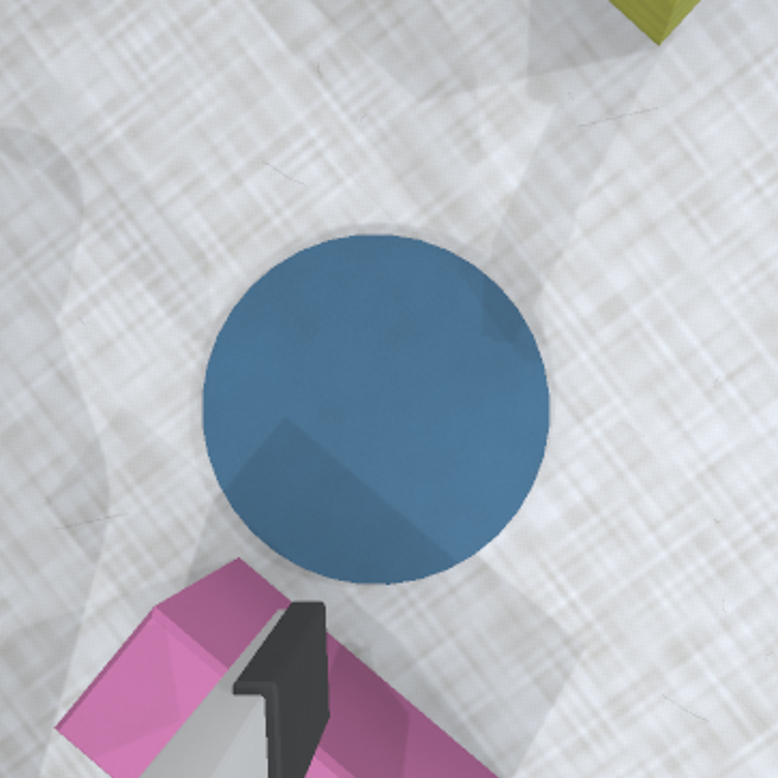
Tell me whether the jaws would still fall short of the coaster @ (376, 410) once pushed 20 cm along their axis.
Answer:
No
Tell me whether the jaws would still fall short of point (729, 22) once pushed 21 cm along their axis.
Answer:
No
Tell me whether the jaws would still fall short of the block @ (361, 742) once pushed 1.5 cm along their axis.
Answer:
Yes
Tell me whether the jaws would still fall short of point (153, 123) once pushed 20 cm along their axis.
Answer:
No
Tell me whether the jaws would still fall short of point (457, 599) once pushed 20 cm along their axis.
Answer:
No
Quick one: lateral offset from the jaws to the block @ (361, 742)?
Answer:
Left: 3.9 cm
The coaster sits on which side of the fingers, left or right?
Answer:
Left
